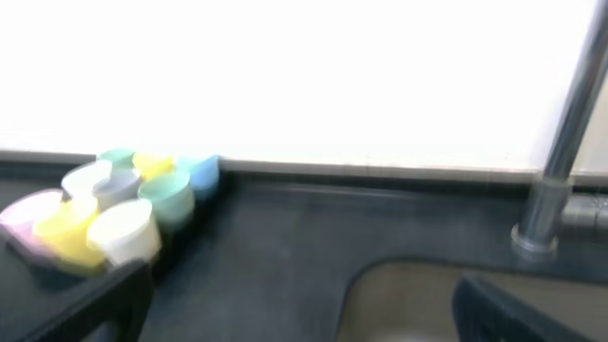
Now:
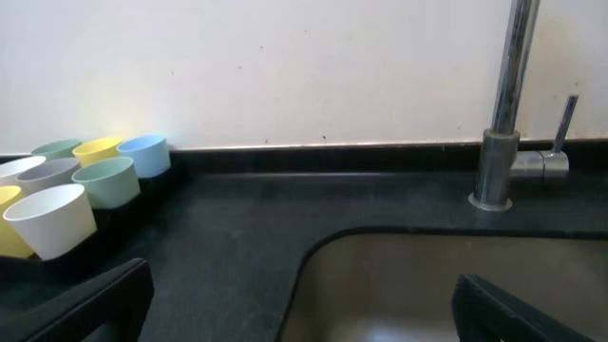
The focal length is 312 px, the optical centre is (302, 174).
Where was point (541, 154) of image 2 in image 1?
[595, 201]
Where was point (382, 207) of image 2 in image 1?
[423, 236]
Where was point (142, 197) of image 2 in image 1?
[197, 210]
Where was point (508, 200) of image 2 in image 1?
[554, 240]
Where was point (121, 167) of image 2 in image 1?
[180, 185]
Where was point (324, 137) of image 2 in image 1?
[367, 157]
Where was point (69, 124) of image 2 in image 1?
[127, 130]
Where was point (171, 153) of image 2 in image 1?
[220, 163]
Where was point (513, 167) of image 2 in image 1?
[564, 212]
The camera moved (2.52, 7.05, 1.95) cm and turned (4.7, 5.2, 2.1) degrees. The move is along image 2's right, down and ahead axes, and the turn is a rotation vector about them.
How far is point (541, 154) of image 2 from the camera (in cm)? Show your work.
In image 1: (595, 201)
Lens distortion: small
Without the rotation = (595, 201) rotated by (-4.7, -5.2, -2.1) degrees = (549, 214)
Shift in y = 214 − 154 = 60 px
Pixels from centre = 214 − 174 = 40 px
Depth = (focal length × move down − pixels from centre × move ahead) / shift = (312 × 7.05 − 40 × 1.95) / 60 = (2199.6 − 78) / 60 = 2121.6 / 60 = 35.4 cm
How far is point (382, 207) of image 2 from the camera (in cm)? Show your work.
In image 1: (423, 236)
Lens distortion: small
Without the rotation = (423, 236) rotated by (-4.7, -5.2, -2.1) degrees = (396, 257)
Shift in y = 257 − 207 = 50 px
Pixels from centre = 257 − 174 = 83 px
Depth = (focal length × move down − pixels from centre × move ahead) / shift = (312 × 7.05 − 83 × 1.95) / 50 = (2199.6 − 161.85) / 50 = 2037.75 / 50 = 40.8 cm
